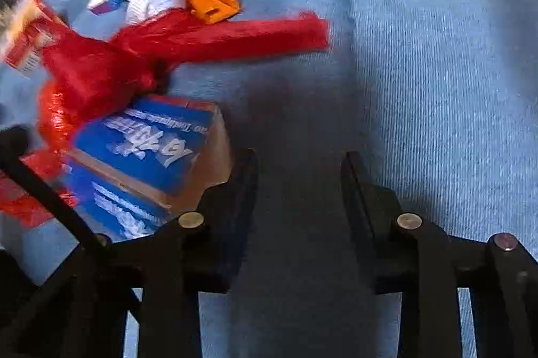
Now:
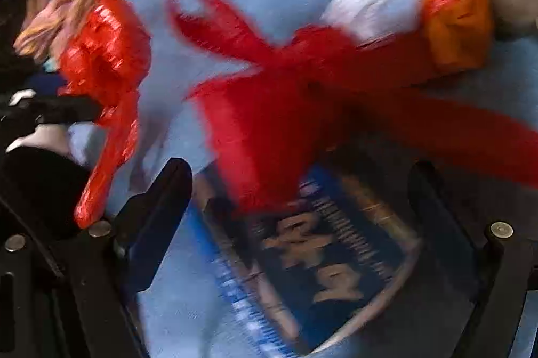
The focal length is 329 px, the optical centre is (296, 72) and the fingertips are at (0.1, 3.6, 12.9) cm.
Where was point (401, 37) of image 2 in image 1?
[173, 10]
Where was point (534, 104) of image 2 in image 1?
[278, 10]
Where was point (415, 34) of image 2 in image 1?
[182, 6]
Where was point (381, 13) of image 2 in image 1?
[158, 3]
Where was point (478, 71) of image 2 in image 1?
[237, 14]
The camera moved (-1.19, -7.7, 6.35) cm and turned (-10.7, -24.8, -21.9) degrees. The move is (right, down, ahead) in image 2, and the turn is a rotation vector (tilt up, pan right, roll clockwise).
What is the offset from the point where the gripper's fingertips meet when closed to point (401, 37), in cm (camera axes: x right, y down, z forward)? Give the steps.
In image 1: (173, 10)
Lens distortion: small
Corrected for the turn = (173, 10) rotated by (10.7, 24.8, 21.9) degrees = (359, -67)
Disparity in y = -67 - 37 = -104 px
Pixels from centre = -67 - 72 = -139 px
Depth = (focal length · move down - pixels from centre · move ahead) / disparity = (329 · (-7.7) - (-139) · 6.35) / (-104) = (-2533.3 - (-882.65)) / (-104) = -1650.65 / (-104) = 15.9 cm
Right of the camera ≈ 5.3 cm
Down from the camera ≈ -1.7 cm
From the fingertips = (right, down, depth) - fingertips = (5.3, -1.7, 15.9) - (0.1, 3.6, 12.9) = (5.2, -5.3, 3.0) cm
Is that point where the fingertips would close? no
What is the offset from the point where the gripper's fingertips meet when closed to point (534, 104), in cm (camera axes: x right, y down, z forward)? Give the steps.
In image 1: (278, 10)
Lens distortion: large, but it mostly cancels out here
Corrected for the turn = (278, 10) rotated by (10.7, 24.8, 21.9) degrees = (469, -38)
Disparity in y = -38 - 104 = -142 px
Pixels from centre = -38 - 72 = -110 px
Depth = (focal length · move down - pixels from centre · move ahead) / disparity = (329 · (-7.7) - (-110) · 6.35) / (-142) = (-2533.3 - (-698.5)) / (-142) = -1834.8 / (-142) = 12.9 cm
Right of the camera ≈ 11.6 cm
Down from the camera ≈ 1.6 cm
From the fingertips = (right, down, depth) - fingertips = (11.6, 1.6, 12.9) - (0.1, 3.6, 12.9) = (11.5, -2.0, 0.0) cm
Is that point where the fingertips would close? no
